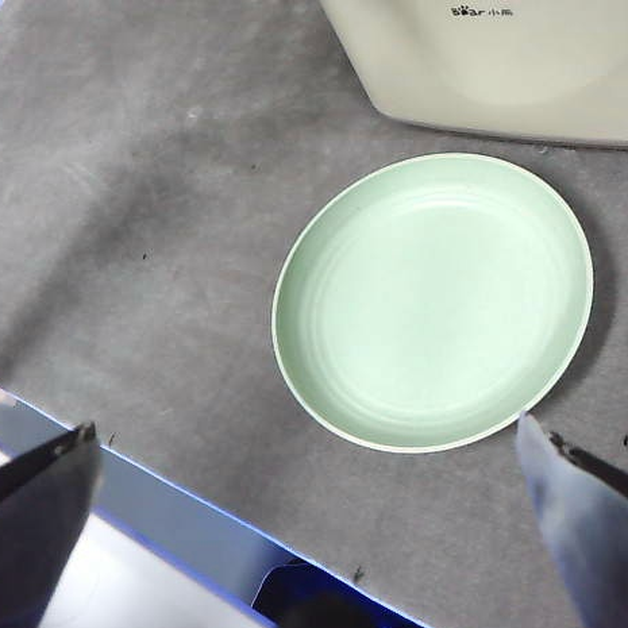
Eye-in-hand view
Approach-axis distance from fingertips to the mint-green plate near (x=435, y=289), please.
Looks like 252 millimetres.
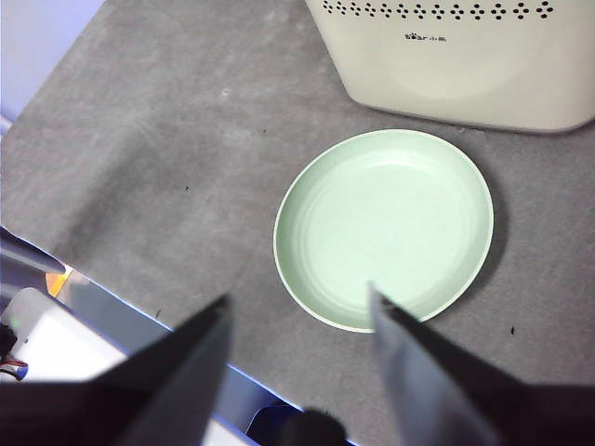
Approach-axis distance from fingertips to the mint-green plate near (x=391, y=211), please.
Looks like 253 millimetres.
